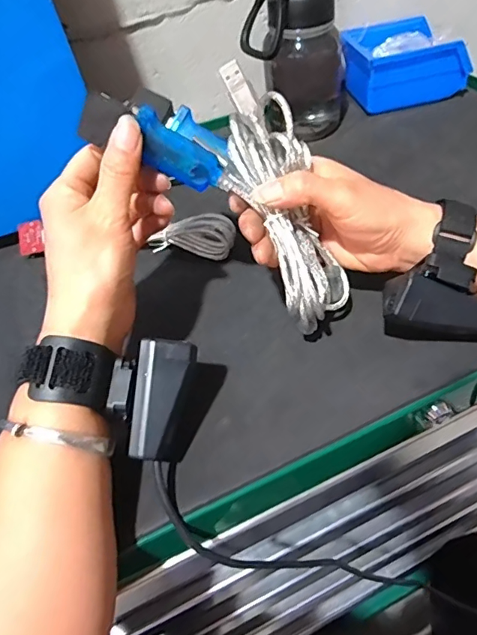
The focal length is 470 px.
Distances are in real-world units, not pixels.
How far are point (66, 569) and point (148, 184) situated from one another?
0.227 meters

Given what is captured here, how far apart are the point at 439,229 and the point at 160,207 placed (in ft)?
0.616

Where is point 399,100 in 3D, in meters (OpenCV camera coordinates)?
(0.207, -0.278, 0.598)

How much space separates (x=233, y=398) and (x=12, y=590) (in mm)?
164

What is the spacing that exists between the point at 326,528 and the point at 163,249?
299mm

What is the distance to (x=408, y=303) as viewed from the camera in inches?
11.78

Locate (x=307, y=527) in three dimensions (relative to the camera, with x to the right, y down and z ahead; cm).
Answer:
(6.2, 18.7, 41.2)

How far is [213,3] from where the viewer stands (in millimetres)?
549

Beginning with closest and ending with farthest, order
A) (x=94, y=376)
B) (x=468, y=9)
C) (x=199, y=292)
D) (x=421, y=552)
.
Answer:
1. (x=94, y=376)
2. (x=199, y=292)
3. (x=421, y=552)
4. (x=468, y=9)

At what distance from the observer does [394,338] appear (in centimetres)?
34.7

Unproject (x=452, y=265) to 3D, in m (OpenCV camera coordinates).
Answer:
(0.140, -0.034, 0.301)

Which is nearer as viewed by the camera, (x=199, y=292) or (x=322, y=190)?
(x=322, y=190)

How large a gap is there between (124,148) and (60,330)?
11.2 cm

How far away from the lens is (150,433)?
0.880 feet

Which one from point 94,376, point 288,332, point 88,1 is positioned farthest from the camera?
point 88,1

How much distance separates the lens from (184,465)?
300 millimetres

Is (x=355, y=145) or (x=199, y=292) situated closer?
(x=199, y=292)

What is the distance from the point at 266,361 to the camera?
0.350m

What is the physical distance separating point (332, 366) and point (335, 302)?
4.7 centimetres

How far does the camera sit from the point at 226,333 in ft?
1.231

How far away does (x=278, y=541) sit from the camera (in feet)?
1.348

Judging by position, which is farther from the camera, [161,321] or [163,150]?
[161,321]

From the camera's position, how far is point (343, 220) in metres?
0.305
